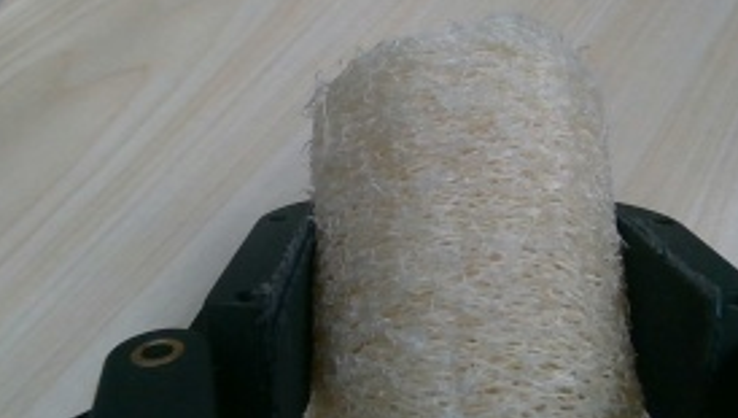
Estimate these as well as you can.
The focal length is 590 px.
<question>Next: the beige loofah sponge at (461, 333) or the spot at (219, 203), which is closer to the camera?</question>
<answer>the beige loofah sponge at (461, 333)</answer>
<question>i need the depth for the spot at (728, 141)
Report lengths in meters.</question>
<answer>0.164 meters</answer>
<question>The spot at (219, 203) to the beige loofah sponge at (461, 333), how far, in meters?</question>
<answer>0.107 meters</answer>
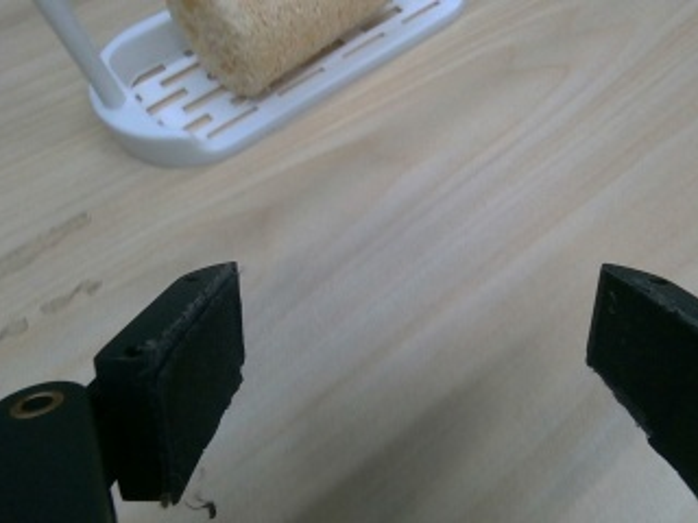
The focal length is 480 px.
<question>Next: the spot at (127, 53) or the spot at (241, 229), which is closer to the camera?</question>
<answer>the spot at (241, 229)</answer>
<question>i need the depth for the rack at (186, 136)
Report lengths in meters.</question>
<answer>0.161 meters</answer>
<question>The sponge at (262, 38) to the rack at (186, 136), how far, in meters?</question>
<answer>0.041 meters</answer>
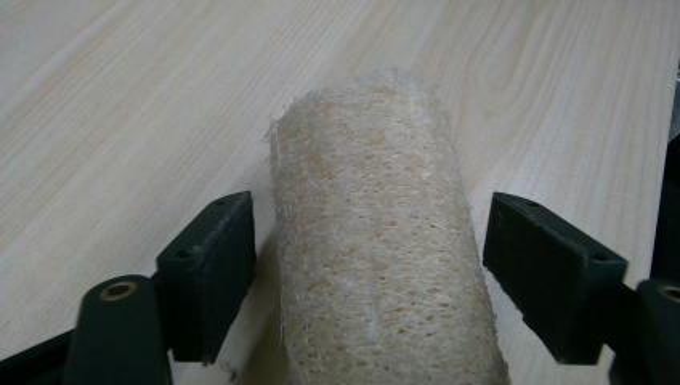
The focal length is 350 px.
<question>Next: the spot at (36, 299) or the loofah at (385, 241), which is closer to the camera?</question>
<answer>the loofah at (385, 241)</answer>
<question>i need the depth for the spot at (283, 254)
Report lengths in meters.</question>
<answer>0.080 meters</answer>
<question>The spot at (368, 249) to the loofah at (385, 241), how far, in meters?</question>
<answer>0.004 meters</answer>
